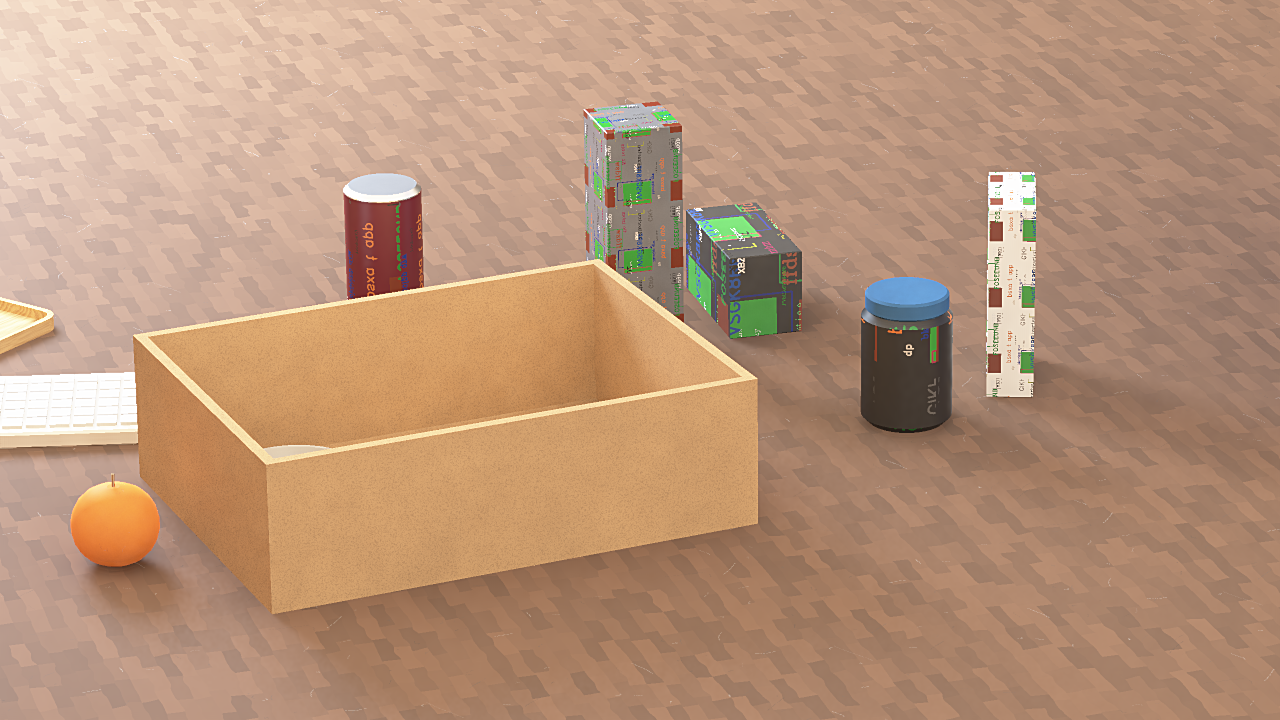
The range from the camera to the box seen at x=636, y=197 is 4.3 m.
Of the two, the spot at pixel x=1266, y=567 and the spot at pixel x=267, y=250, the farther is the spot at pixel x=267, y=250.
The straight-line distance between the can seen at x=383, y=235 and the box seen at x=636, y=197 is 0.2 m.
Looking through the camera, the can seen at x=383, y=235 is about 4.3 m away.
